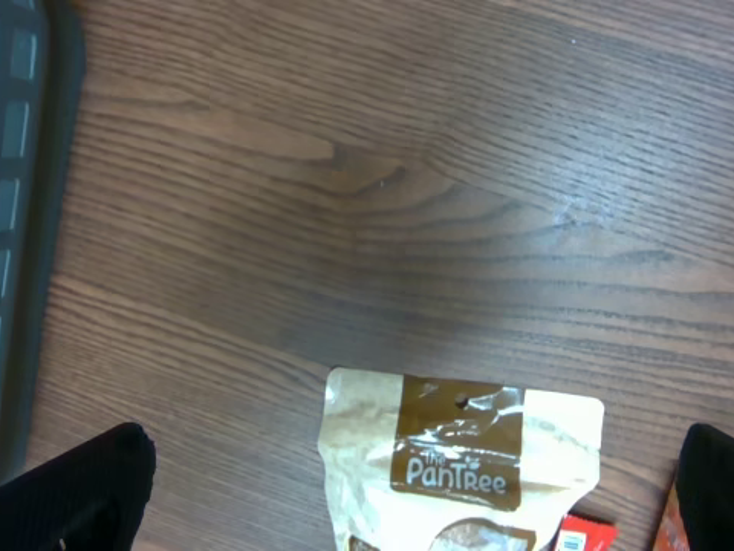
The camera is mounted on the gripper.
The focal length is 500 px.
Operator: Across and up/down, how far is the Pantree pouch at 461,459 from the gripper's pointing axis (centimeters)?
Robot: Right: 3.0 centimeters, down: 13.7 centimeters.
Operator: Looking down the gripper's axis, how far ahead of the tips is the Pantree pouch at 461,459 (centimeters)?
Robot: About 12.9 centimeters.
